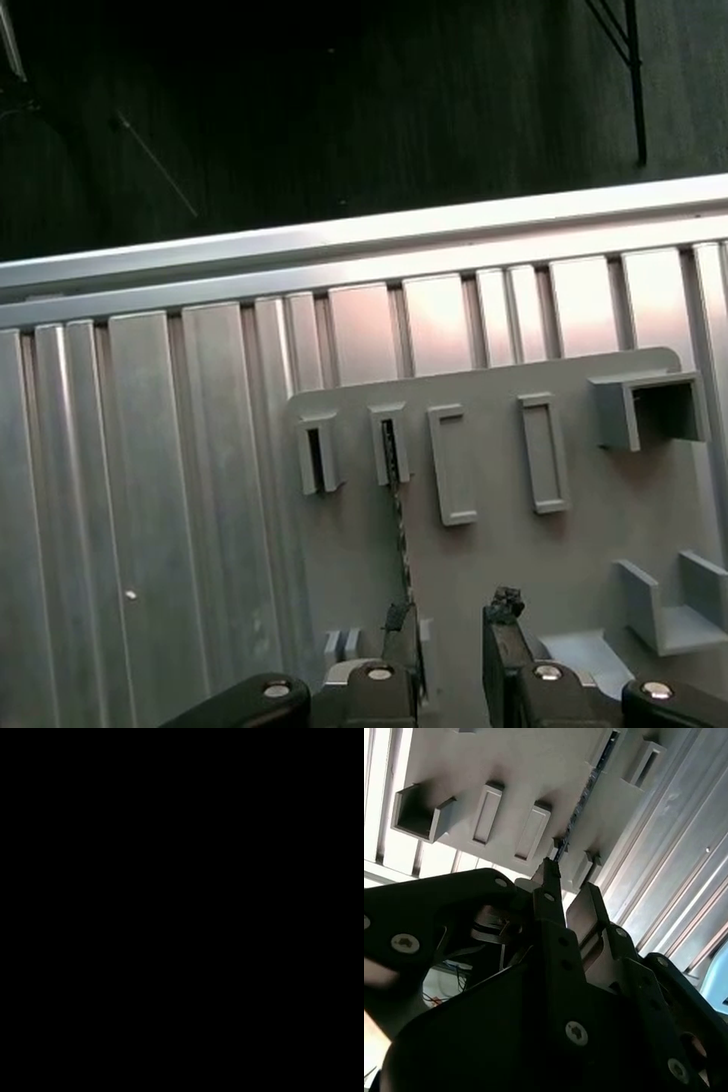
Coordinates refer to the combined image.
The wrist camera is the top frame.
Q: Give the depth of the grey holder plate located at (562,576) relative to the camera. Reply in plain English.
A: The camera is 0.302 m from the grey holder plate located at (562,576).
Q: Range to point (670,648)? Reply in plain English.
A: About 0.259 m.
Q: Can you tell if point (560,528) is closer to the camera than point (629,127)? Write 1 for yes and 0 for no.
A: 1
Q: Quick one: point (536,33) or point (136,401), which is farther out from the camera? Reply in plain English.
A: Point (536,33) is deeper.
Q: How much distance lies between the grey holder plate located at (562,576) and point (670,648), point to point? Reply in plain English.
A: About 0.059 m.
